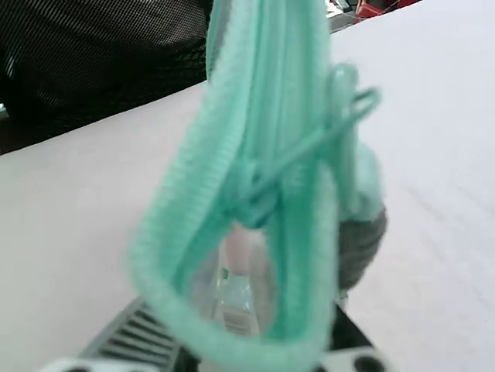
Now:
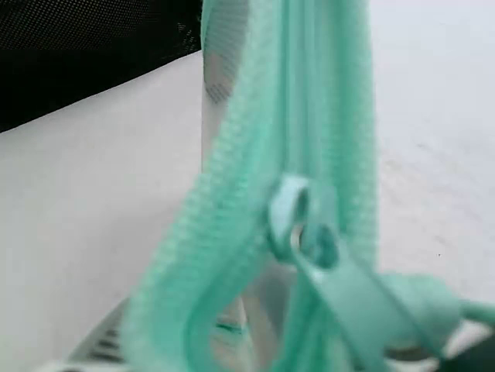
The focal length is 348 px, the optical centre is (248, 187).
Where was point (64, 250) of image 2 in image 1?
[101, 303]
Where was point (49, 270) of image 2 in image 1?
[85, 322]
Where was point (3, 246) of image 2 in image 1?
[43, 294]
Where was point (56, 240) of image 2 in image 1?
[94, 292]
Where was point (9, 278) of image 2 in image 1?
[47, 327]
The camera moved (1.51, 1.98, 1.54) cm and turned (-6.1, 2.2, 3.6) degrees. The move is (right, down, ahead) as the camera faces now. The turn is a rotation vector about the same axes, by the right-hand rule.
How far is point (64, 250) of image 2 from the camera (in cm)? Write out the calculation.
In image 1: (101, 303)
Lens distortion: small
Without the rotation = (101, 303) rotated by (6.1, -2.2, -3.6) degrees = (96, 274)
Parallax in x = 96 − 64 = 32 px
Pixels from centre = 96 − 248 = -152 px
Depth = (focal length × move right − pixels from centre × move ahead) ÷ parallax = (348 × 1.51 − (-152) × 1.54) ÷ 32 = (525.48 − (-234.08)) ÷ 32 = 759.56 ÷ 32 = 23.7 cm
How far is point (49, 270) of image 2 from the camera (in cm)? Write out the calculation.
In image 1: (85, 322)
Lens distortion: small
Without the rotation = (85, 322) rotated by (6.1, -2.2, -3.6) degrees = (82, 293)
Parallax in x = 82 − 49 = 33 px
Pixels from centre = 82 − 248 = -166 px
Depth = (focal length × move right − pixels from centre × move ahead) ÷ parallax = (348 × 1.51 − (-166) × 1.54) ÷ 33 = (525.48 − (-255.64)) ÷ 33 = 781.12 ÷ 33 = 23.7 cm
